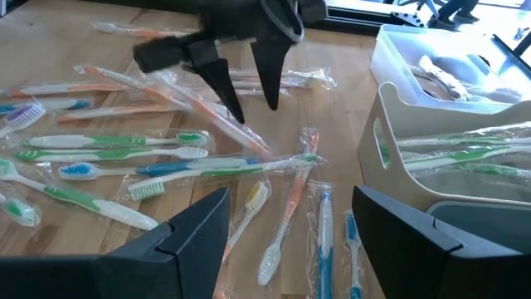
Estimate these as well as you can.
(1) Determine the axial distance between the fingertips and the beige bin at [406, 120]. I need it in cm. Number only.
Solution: 19.9
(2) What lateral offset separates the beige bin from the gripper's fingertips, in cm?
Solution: 14.2 right
